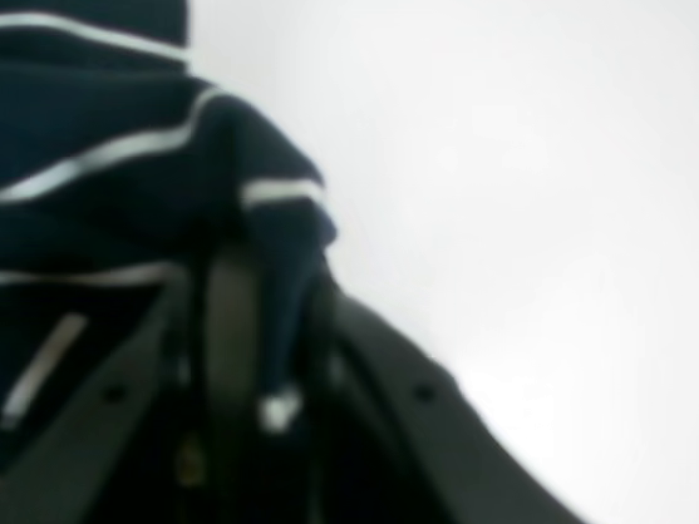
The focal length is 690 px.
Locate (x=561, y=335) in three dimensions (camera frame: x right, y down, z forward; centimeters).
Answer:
(7.7, 2.8, 26.1)

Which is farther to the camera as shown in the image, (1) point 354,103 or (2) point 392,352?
(1) point 354,103

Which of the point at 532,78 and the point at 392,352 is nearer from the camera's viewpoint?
the point at 392,352

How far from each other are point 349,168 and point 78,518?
18.8 centimetres

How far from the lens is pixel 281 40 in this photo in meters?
0.236

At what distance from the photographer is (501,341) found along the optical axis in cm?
25.2

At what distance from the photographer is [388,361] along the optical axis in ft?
0.294

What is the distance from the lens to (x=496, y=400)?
248 millimetres

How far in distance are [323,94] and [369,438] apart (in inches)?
6.90

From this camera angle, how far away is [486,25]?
0.874 ft

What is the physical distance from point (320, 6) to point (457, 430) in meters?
0.198

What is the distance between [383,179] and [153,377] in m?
0.168

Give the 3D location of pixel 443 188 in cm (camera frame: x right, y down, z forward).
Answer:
(3.2, -2.5, 25.1)

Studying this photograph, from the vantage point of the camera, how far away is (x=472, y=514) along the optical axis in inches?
2.54

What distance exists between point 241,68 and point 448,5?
8.2cm

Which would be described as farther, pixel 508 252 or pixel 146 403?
pixel 508 252

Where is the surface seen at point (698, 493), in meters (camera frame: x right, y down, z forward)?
(0.134, 0.090, 0.274)

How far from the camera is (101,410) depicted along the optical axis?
78 mm

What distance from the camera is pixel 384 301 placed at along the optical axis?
9.33 inches

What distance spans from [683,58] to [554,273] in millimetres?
109

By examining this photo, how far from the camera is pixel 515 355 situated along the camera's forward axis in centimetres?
25.3
